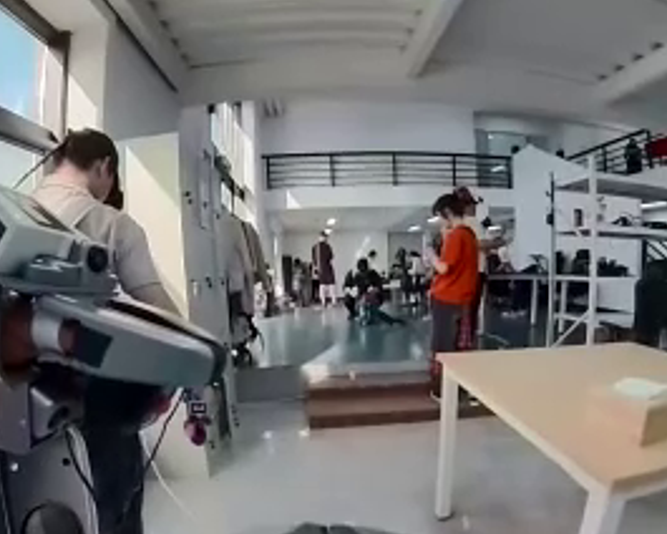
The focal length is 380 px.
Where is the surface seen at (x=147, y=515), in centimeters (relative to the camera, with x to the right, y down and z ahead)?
(-88.3, 113.0, 142.2)

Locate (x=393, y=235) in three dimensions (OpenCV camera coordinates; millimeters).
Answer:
(873, -466, 5529)

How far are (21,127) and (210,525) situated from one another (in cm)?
200.9

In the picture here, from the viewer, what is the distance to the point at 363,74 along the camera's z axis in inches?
114.55

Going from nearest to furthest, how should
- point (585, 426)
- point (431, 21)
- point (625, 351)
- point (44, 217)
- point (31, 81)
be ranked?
point (44, 217), point (585, 426), point (625, 351), point (31, 81), point (431, 21)

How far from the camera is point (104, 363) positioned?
0.166 metres

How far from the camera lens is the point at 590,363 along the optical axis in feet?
3.971

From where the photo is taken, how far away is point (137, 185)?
1.748 metres

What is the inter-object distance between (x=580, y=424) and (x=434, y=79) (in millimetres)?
2961

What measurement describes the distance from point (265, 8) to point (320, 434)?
2.785m

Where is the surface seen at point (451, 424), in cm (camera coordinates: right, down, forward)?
(47.9, 61.6, 139.0)

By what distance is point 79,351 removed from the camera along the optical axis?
16.5 centimetres

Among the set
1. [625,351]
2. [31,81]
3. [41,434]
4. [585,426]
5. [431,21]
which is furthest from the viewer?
[431,21]

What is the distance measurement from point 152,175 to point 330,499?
70.78 inches

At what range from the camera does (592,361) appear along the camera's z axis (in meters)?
1.228

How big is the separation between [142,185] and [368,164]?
424.8 centimetres

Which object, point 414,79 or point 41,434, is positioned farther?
point 414,79

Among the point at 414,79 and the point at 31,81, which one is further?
the point at 414,79

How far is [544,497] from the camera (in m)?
1.474

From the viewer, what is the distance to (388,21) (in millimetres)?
2491

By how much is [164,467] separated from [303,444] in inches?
33.18

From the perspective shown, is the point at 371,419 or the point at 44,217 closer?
the point at 44,217

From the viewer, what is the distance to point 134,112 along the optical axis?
2.126 metres
